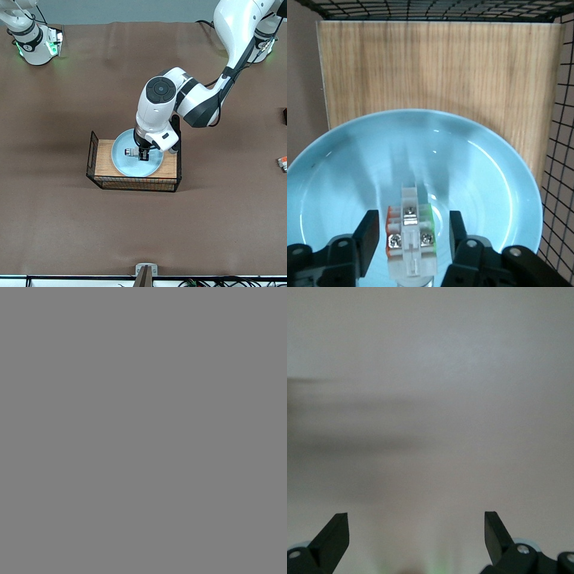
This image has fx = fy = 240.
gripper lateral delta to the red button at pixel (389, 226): Left: 1.4 cm
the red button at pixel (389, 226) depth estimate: 15.0 cm
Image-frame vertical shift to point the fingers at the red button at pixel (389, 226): Up
